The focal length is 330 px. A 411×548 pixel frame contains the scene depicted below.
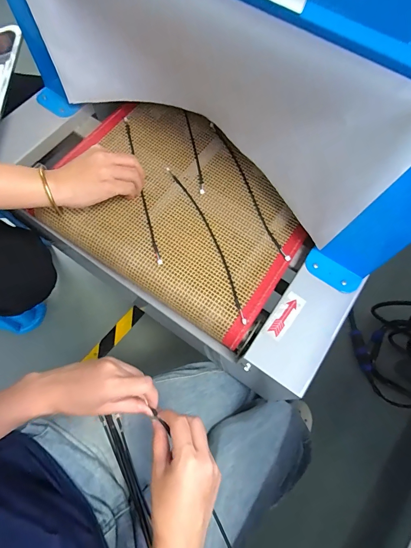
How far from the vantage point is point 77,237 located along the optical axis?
1.650 feet

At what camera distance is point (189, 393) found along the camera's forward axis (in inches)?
21.41

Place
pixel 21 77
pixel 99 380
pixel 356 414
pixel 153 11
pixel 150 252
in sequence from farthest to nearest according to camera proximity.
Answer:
pixel 356 414 → pixel 21 77 → pixel 150 252 → pixel 153 11 → pixel 99 380

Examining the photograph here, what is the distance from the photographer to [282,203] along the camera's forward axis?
524 millimetres

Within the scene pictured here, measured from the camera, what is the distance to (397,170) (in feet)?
0.984

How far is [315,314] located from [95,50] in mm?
465

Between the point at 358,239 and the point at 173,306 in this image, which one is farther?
the point at 173,306

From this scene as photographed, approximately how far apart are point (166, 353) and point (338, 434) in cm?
58.7

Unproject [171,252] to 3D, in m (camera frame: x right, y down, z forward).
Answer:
(-0.050, -0.031, 0.481)

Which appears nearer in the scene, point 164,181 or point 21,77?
point 164,181

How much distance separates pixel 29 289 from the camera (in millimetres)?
620

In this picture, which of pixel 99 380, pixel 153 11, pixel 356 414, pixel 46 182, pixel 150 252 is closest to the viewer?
pixel 99 380

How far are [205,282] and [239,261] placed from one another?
5.8cm

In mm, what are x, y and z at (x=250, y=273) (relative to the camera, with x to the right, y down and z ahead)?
(64, 0, 469)

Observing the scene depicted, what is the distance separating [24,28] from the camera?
49.1 centimetres

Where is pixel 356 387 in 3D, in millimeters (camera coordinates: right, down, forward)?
(464, 349, 1011)

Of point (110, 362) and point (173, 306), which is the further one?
point (173, 306)

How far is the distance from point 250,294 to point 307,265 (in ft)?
0.304

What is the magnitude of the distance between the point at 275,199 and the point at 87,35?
0.343 metres

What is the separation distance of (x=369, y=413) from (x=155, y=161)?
938mm

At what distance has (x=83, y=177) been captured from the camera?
1.415 feet

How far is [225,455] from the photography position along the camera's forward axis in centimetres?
48.0

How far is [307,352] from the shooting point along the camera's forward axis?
16.63 inches
